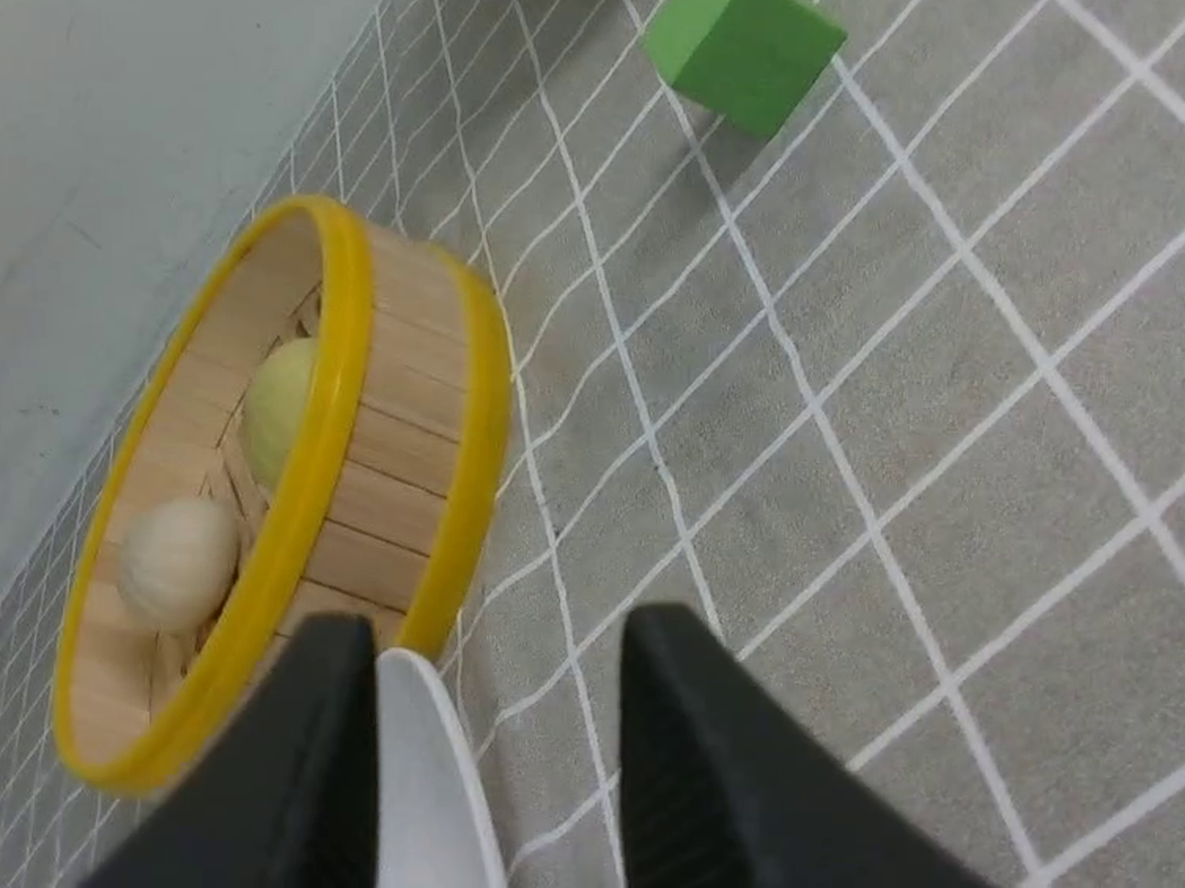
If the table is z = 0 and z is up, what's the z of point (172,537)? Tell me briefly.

Its height is 55 mm.

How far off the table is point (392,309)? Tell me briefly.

It's 45 mm up.

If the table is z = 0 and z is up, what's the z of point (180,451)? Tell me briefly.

Its height is 45 mm.

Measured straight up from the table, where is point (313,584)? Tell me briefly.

It's 47 mm up.

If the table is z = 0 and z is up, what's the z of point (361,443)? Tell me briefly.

It's 49 mm up.

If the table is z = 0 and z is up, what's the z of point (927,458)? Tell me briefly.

Its height is 0 mm.

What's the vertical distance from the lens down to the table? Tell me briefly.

The camera is at 210 mm.

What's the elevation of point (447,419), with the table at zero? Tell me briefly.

Its height is 21 mm.

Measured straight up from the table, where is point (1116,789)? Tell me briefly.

It's 0 mm up.

